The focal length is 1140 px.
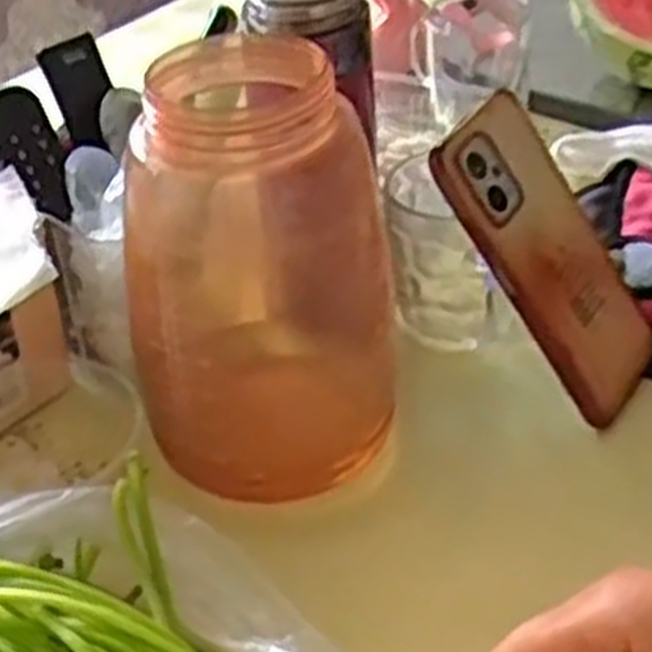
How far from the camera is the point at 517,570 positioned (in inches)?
22.57

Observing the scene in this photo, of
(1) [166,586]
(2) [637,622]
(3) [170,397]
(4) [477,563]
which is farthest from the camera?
(4) [477,563]

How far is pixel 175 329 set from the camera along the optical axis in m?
0.488

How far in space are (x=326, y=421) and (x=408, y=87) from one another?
1.224 ft

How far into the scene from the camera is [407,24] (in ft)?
2.921

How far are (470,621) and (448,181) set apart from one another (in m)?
0.219

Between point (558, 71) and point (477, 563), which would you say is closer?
point (477, 563)

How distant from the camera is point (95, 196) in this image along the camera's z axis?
1.903ft

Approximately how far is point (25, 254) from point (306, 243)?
13.2cm

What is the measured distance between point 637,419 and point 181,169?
26.4 cm

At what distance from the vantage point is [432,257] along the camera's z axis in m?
0.596

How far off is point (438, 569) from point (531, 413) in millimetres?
92

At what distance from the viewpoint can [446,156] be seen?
53.9 cm

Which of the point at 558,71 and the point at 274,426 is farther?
the point at 558,71

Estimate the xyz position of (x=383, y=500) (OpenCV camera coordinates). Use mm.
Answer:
(29, 89, 578)

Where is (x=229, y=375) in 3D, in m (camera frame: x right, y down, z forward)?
(-0.042, 0.022, 0.491)

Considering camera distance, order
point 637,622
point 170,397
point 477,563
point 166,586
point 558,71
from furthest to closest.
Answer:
point 558,71
point 477,563
point 170,397
point 166,586
point 637,622

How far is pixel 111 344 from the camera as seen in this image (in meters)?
0.593

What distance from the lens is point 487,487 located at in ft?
1.888

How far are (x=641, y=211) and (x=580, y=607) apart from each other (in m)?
0.397

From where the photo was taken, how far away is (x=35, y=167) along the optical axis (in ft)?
2.017

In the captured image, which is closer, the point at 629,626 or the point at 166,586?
the point at 629,626

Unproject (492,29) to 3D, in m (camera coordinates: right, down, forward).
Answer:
(0.122, -0.220, 0.872)
